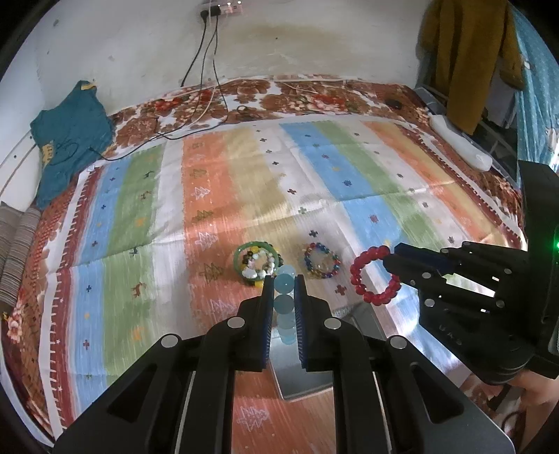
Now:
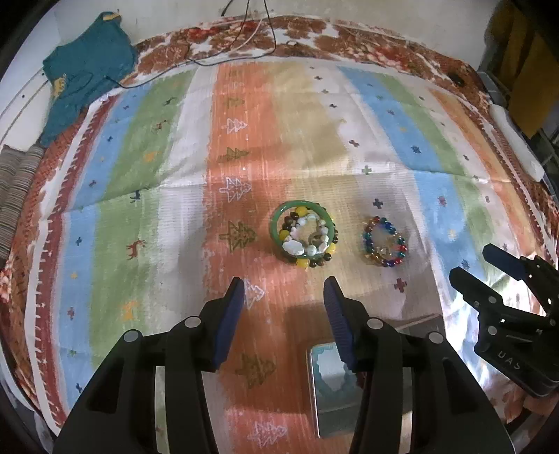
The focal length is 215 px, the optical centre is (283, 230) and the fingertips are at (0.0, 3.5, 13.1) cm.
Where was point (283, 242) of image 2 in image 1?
[242, 271]
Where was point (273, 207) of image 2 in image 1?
[234, 249]
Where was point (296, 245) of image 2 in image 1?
[251, 271]
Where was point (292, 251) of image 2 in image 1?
[248, 275]
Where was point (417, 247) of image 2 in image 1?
[350, 259]
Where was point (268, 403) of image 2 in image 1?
[249, 390]
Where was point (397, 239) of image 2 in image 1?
[332, 256]
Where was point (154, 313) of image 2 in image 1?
[157, 332]
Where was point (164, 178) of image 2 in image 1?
[154, 237]
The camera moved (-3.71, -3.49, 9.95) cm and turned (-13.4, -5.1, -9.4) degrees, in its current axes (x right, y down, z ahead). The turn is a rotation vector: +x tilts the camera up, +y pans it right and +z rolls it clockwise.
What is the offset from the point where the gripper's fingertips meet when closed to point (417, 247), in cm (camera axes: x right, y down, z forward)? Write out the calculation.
Match in image 1: (350, 259)
Lens distortion: too large to triangulate
Depth ≈ 25.5 cm
Right of the camera ≈ 18.5 cm
Down from the camera ≈ 2.3 cm
Offset = (right, down, depth) - fingertips = (18.5, 2.3, 25.5) - (0.0, 3.5, 13.1) = (18.5, -1.2, 12.4) cm
Would closing now pinch that exact spot? no
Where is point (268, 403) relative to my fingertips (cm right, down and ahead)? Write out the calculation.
Match in image 1: (249, 390)
Lens distortion: too large to triangulate
Depth ≈ 16.8 cm
Right of the camera ≈ -1.5 cm
Down from the camera ≈ 17.8 cm
Offset = (right, down, depth) - fingertips = (-1.5, 17.8, 16.8) - (0.0, 3.5, 13.1) = (-1.5, 14.3, 3.7) cm
Would closing now pinch that exact spot? no
